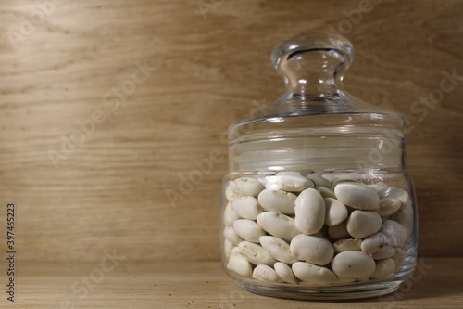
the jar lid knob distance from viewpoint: 406 millimetres.
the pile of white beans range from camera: 351 millimetres.
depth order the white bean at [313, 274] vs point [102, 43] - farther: Point [102, 43].
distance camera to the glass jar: 362 millimetres.
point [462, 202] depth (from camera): 477 millimetres.
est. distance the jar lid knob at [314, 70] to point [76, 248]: 211 millimetres.
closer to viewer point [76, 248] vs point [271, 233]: Point [271, 233].
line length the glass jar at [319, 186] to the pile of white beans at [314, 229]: 23 millimetres.
